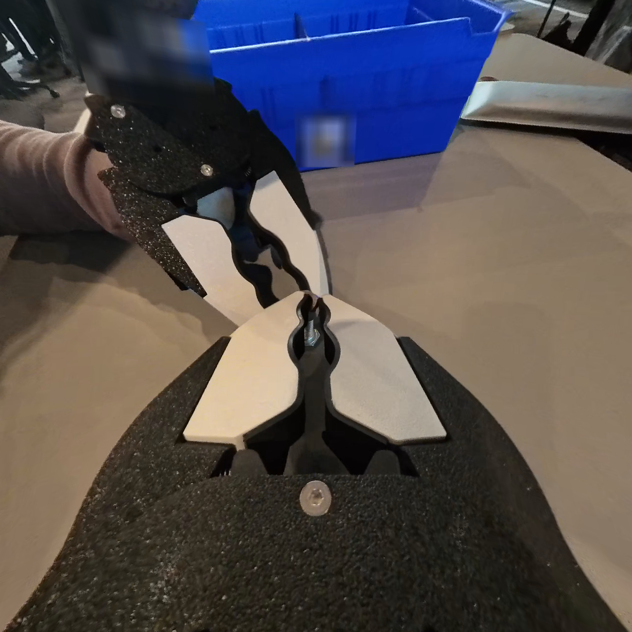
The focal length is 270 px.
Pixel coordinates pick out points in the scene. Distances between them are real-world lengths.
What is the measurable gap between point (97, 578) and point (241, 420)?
3.3cm

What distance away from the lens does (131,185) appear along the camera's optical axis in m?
0.13

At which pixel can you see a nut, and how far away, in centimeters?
(312, 339), 17.2 centimeters

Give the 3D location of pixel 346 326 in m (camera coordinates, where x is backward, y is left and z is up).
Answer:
(-0.100, -0.012, -0.004)

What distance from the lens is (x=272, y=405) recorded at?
70 mm

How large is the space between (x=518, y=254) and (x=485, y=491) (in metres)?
0.21

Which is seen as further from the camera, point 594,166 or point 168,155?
point 594,166

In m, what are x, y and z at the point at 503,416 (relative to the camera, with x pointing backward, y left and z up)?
(-0.147, -0.104, -0.055)

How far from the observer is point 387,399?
0.236 feet

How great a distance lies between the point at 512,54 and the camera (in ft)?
1.40

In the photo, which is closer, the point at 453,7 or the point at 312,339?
the point at 312,339

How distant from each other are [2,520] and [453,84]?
426mm

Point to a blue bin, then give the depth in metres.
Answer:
(359,85), 0.221 metres

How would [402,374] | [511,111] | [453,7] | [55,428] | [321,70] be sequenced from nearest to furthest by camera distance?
[402,374] → [55,428] → [321,70] → [453,7] → [511,111]

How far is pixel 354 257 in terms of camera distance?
0.712 ft

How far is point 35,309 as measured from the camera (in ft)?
0.68

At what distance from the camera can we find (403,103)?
240 millimetres

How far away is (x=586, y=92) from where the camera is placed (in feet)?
0.99

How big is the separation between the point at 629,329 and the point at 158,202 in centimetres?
28.8
